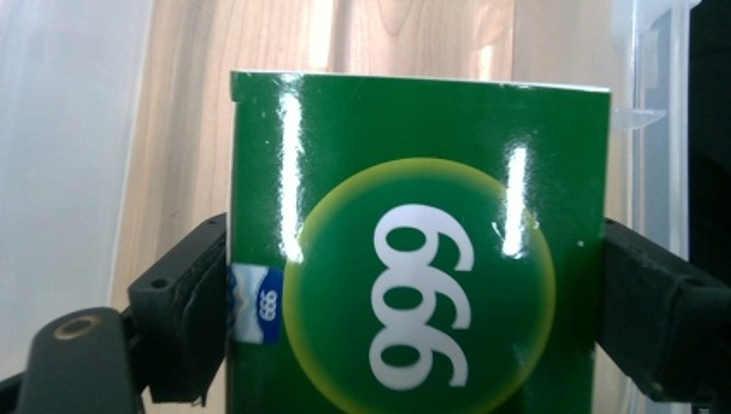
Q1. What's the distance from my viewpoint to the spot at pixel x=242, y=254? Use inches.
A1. 2.9 in

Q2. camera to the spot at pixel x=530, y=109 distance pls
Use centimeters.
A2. 7.3 cm

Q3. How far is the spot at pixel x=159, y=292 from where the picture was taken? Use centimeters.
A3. 6.2 cm

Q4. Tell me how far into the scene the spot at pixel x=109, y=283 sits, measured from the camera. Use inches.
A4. 7.4 in

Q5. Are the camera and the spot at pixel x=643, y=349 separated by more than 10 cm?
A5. no

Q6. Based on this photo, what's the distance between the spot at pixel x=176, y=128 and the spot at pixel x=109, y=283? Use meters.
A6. 0.087 m

